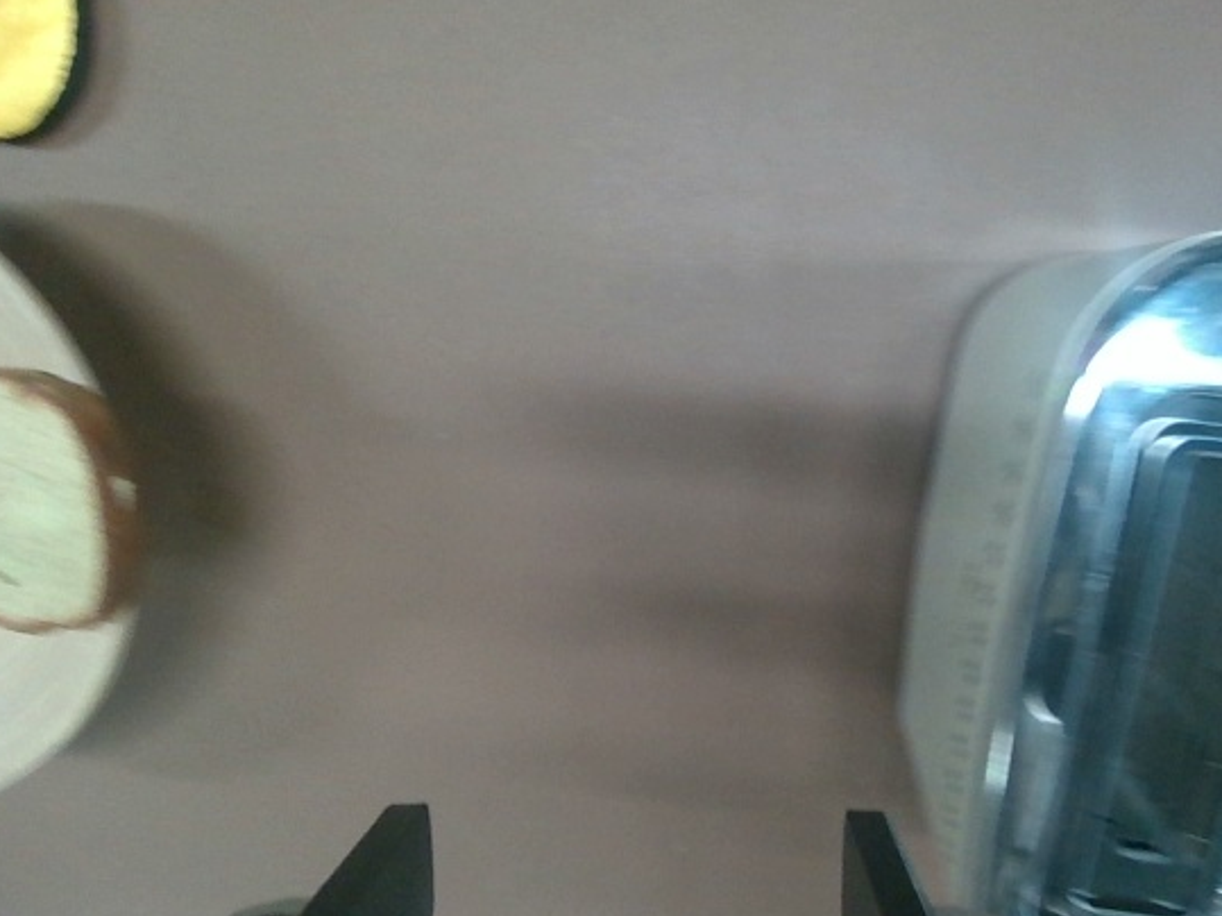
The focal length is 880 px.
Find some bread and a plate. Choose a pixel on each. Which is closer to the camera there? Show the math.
Bread: pixel (53, 493), depth: about 41.2 cm
Plate: pixel (39, 685), depth: about 45.9 cm
Comparison: 41.2 < 45.9
Answer: bread
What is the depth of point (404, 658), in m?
0.462
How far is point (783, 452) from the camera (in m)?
0.417
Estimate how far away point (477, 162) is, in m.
0.399
